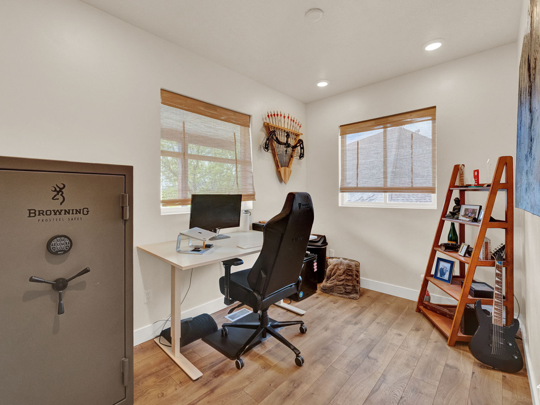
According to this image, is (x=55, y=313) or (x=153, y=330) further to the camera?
(x=153, y=330)

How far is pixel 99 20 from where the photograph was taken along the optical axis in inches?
74.8

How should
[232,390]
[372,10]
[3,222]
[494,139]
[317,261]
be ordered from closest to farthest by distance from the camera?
[3,222]
[232,390]
[372,10]
[494,139]
[317,261]

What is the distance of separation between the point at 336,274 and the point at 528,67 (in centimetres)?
266

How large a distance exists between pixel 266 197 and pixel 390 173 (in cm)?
156

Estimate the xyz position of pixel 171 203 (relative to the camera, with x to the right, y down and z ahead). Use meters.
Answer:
(-0.94, 0.01, 2.37)

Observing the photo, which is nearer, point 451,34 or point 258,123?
point 451,34

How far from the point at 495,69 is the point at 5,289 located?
3937 millimetres

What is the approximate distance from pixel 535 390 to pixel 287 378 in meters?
1.42

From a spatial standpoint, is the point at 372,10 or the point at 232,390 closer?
the point at 232,390

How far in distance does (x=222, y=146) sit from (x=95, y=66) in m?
1.30

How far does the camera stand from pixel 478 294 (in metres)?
2.21

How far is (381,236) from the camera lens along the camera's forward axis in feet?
10.8

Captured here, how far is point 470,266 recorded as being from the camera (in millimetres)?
2150

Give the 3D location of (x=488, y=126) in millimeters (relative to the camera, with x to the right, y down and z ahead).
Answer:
(2123, -740, 2600)

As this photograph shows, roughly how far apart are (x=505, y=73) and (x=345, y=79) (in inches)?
57.9

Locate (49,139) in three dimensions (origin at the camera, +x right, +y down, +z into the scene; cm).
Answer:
(-152, -43, 168)

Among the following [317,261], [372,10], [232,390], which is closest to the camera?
[232,390]

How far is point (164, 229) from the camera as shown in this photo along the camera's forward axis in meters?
2.30

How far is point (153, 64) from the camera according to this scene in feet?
7.26

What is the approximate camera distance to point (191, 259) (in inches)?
69.6

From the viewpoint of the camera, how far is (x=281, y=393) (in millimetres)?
1603

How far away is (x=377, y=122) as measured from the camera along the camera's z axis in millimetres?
3309
